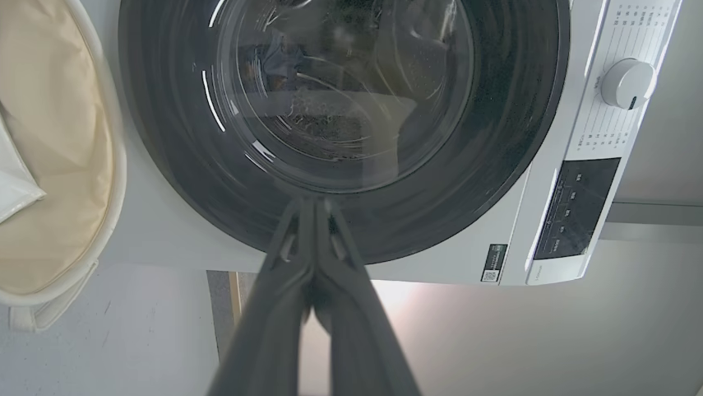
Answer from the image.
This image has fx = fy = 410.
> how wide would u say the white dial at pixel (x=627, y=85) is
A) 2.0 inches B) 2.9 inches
A
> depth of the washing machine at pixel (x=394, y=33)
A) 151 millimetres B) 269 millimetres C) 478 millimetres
C
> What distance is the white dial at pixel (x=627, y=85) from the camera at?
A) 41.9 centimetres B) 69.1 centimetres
A
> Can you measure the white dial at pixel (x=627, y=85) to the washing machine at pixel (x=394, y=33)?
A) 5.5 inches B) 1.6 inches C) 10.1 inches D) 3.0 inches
C
